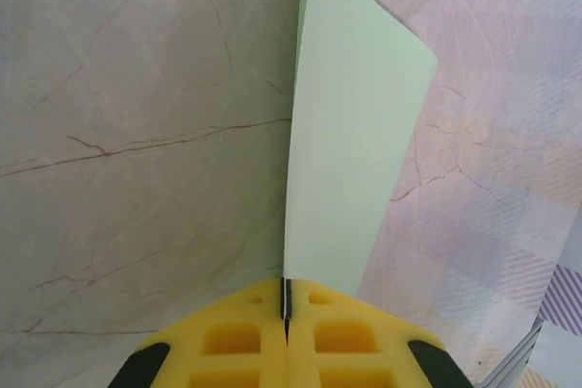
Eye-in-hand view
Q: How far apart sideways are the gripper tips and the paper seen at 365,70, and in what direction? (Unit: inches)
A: right: 1.0
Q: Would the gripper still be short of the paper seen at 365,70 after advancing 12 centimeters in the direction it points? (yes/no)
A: no
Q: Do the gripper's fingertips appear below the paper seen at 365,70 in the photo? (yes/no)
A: yes
